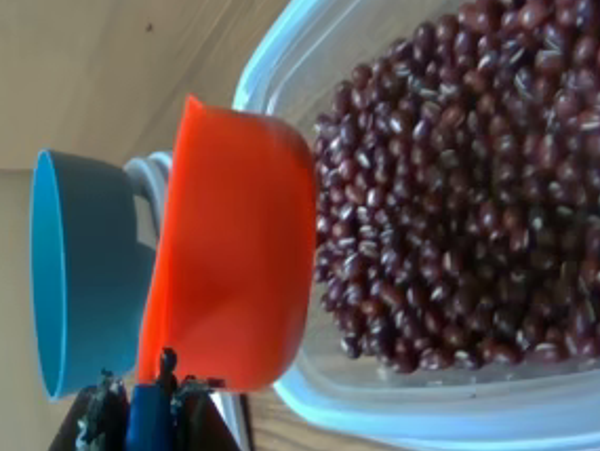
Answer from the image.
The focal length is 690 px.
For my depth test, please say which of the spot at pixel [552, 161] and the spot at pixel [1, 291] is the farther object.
the spot at pixel [1, 291]

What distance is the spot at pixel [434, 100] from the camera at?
0.198 metres

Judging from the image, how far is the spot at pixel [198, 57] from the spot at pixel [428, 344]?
0.323 metres

